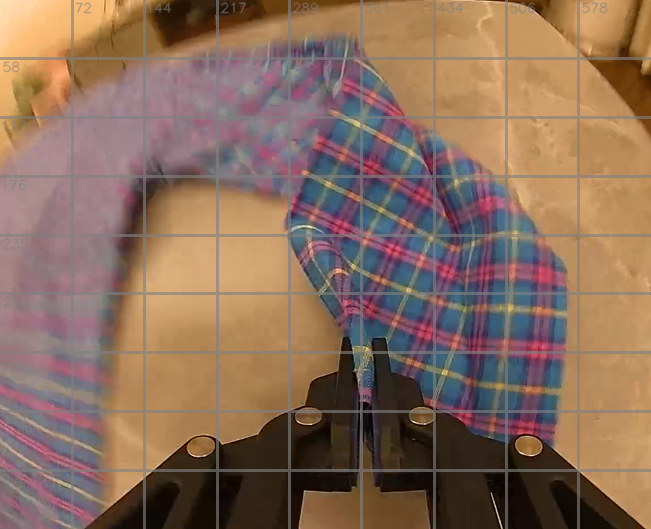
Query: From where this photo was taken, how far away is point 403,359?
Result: It's roughly 4.9 inches from the lens.
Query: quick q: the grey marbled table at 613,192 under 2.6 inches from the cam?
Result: No
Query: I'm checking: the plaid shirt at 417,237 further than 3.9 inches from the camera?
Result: Yes
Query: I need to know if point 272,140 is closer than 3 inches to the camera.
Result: No
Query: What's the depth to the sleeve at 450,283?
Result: The sleeve at 450,283 sits about 5.4 inches away.
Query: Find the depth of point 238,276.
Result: That's 6.3 inches.
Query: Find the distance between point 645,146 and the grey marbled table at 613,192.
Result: 2.7 inches
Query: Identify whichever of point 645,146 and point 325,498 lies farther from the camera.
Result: Point 645,146 is the farther one.
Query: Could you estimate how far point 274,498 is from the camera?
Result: That's 2.1 inches.
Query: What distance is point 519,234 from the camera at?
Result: Its depth is about 4.9 inches.
